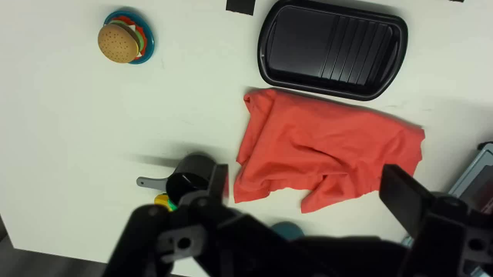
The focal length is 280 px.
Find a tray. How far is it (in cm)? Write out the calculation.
Pixel: (298, 46)
Edges: (258, 36), (402, 63)
Span in the image = √((402 − 258)² + (63 − 36)²) = 147 px
Real span ≈ 25.9 cm
Distance from the camera = focal length × real span / span in the image = 280 × 25.9 / 147 = 49.3 cm
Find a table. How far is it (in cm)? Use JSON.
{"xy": [85, 119], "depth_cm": 65.0}
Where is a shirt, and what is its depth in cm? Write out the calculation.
Pixel: (315, 142)
Edges: (240, 144), (414, 170)
Span in the image = √((414 − 240)² + (170 − 144)²) = 176 px
Real span ≈ 38.8 cm
Distance from the camera = focal length × real span / span in the image = 280 × 38.8 / 176 = 61.7 cm
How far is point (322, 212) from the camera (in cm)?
73.9
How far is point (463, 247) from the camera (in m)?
0.086
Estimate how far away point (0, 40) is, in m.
0.565
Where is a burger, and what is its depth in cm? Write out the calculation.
Pixel: (117, 43)
Edges: (109, 59), (135, 24)
Span in the image = √((135 − 109)² + (59 − 24)²) = 44 px
Real span ≈ 7.7 cm
Distance from the camera = focal length × real span / span in the image = 280 × 7.7 / 44 = 49.0 cm
